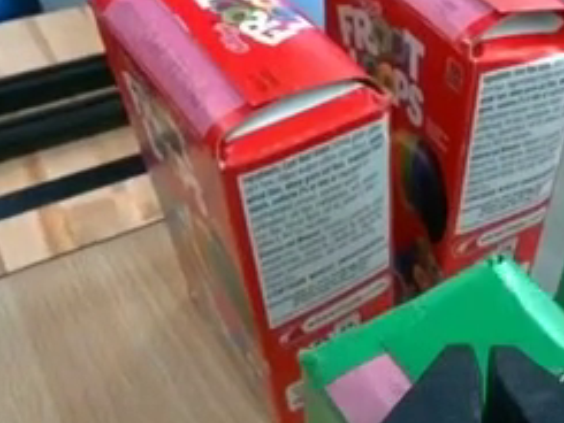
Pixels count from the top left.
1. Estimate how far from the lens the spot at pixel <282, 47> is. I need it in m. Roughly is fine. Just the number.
0.17
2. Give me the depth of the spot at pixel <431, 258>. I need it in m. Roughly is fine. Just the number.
0.23
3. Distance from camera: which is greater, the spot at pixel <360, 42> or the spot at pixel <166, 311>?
spot at pixel <166, 311>
